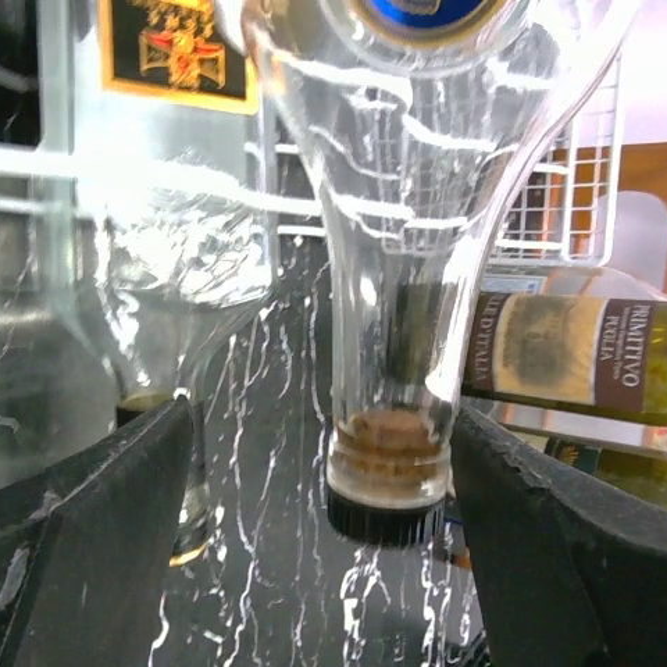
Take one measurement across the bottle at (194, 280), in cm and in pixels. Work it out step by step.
Physical span ≈ 6.3 cm
Edge pixels: (69, 284), (275, 278)
Apparent span = √((275 − 69)² + (284 − 278)²) = 206 px
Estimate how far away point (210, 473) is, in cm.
30.0
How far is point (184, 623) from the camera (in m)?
0.293
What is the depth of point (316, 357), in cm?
36.7
